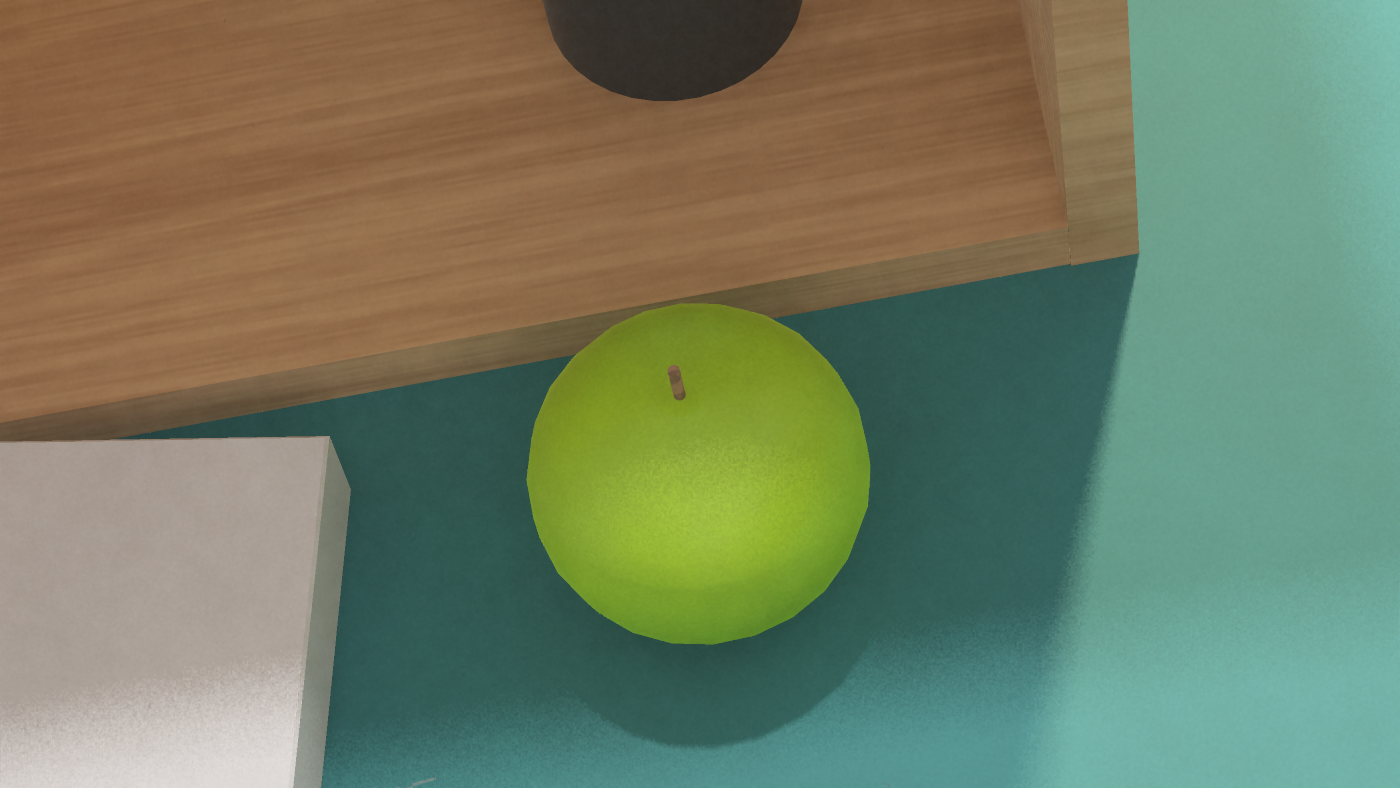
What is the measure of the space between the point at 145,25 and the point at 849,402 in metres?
0.212

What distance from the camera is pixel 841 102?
0.928m

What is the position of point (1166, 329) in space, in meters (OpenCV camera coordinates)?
(0.103, -0.014, 0.907)

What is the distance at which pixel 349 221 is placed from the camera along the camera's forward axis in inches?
36.52

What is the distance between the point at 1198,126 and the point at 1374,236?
0.161ft

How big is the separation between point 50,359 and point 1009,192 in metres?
0.217

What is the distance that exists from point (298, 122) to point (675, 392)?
154 mm

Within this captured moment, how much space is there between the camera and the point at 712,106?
932mm

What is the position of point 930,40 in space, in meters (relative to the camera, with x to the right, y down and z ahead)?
(0.052, -0.080, 0.934)

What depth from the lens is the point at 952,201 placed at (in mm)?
911

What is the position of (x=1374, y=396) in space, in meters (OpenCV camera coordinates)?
(0.147, 0.001, 0.892)

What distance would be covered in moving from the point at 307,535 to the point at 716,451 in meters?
0.100

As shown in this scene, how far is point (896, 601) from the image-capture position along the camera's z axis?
881 mm

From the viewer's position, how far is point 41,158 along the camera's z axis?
946 mm

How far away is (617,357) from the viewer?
0.846 meters

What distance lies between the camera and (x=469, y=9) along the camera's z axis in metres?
0.953

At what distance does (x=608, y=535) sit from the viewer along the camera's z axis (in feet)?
2.742

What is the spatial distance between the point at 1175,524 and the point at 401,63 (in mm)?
211
